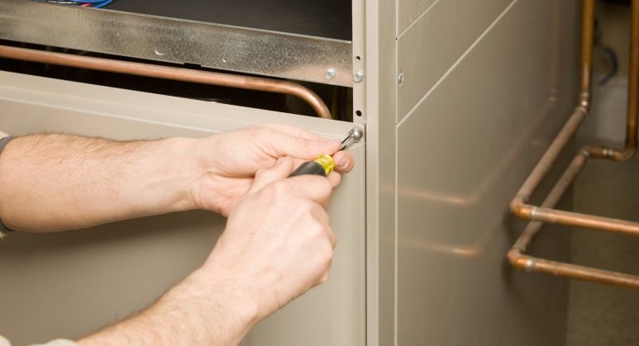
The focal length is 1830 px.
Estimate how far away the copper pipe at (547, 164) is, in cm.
228.5
